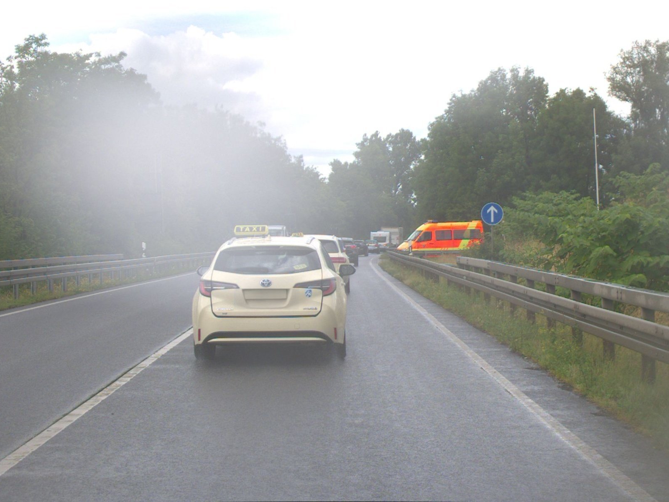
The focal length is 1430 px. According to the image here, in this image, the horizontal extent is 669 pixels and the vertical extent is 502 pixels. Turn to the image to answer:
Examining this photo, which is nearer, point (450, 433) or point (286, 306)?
point (450, 433)

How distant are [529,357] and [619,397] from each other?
4476 millimetres

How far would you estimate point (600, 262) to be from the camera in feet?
96.9

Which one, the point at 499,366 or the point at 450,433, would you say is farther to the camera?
the point at 499,366

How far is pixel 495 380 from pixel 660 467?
18.6 ft

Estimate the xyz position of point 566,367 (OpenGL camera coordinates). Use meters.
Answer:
(2.48, -1.24, -15.32)

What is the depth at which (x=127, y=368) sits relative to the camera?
1573 centimetres

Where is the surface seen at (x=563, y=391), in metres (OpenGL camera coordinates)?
(2.19, -1.34, -13.72)

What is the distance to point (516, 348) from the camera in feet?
60.1

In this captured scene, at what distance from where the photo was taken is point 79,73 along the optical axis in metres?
61.3

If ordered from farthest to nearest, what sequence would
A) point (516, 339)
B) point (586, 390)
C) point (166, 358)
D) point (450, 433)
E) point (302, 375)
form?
point (516, 339)
point (166, 358)
point (302, 375)
point (586, 390)
point (450, 433)

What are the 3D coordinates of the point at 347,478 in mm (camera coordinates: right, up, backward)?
(77, -1385, -8790)

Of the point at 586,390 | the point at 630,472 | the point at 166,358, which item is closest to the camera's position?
the point at 630,472

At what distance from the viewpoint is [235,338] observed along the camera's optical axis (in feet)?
51.2

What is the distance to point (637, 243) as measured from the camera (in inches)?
1061

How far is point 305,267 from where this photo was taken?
1563 centimetres

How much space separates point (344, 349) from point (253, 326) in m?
1.05

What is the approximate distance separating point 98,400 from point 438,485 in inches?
195

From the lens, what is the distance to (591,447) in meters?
10.0

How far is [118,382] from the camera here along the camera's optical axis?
14.6m

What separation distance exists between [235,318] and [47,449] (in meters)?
5.61

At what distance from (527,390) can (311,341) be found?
109 inches

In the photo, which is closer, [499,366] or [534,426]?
[534,426]
